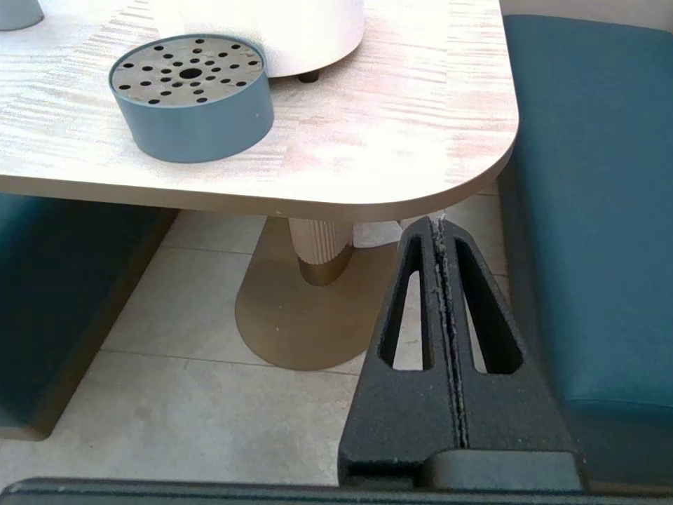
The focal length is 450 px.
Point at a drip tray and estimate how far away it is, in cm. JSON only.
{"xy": [191, 94], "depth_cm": 34.1}
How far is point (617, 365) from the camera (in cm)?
59.8
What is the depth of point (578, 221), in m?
0.766
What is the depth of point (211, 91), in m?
0.345
